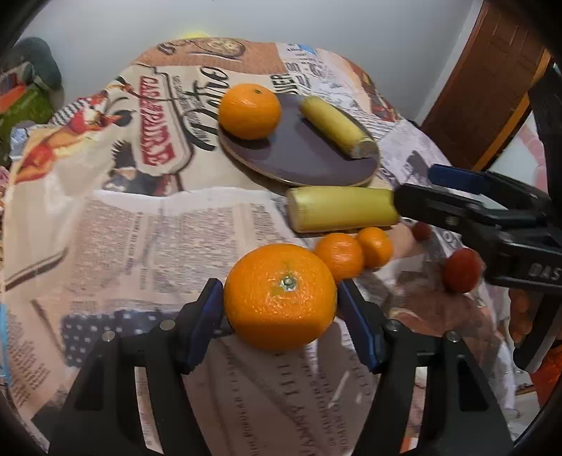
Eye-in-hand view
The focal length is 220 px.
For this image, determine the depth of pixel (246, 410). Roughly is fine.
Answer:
0.09m
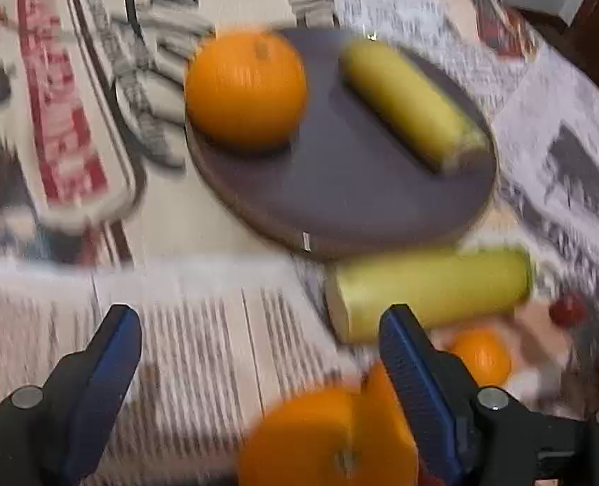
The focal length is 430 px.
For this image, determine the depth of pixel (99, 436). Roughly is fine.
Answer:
0.08m
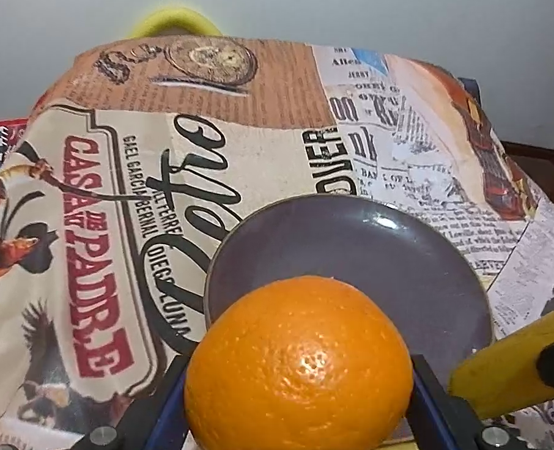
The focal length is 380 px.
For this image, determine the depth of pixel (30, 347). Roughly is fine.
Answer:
0.18m
